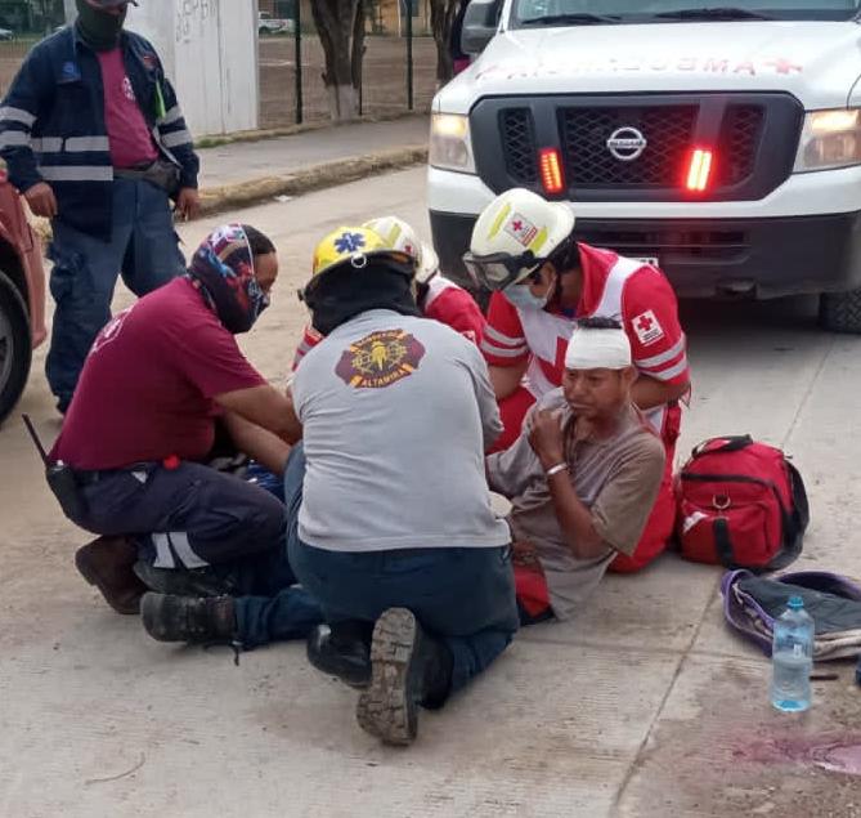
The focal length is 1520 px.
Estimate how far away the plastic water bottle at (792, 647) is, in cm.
376.4
